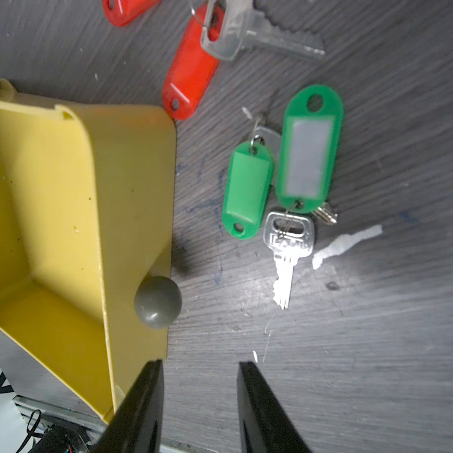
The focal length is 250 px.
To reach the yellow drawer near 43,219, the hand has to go left.
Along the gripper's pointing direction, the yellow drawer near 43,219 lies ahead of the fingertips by 16cm.
